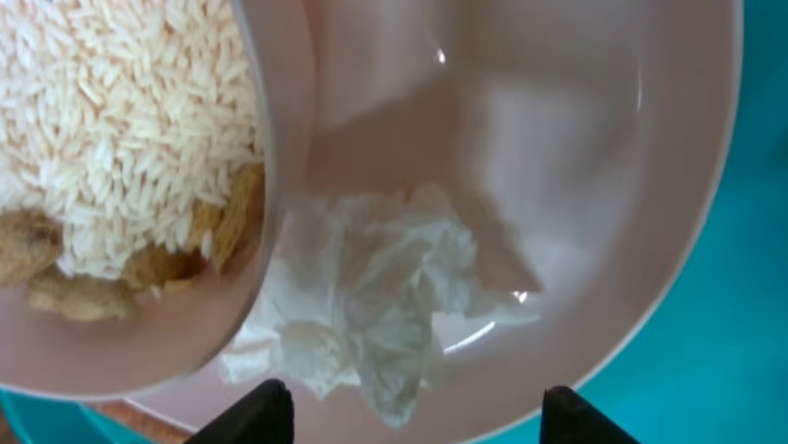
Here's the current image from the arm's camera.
Operator: Robot, how far forward along the gripper's pointing direction is the bowl at (9,346) from your fingertips? I need it in cm. No need to be exact. Write numbers in words.
Robot: one centimetre
Operator: In this image, is the wider pale plate at (529,79) less than 10 centimetres from the tips of the fingers? Return a boolean.
Robot: true
Operator: Is the bowl at (9,346) found on the right side of the jaws from the camera's view? Return a boolean.
Robot: false
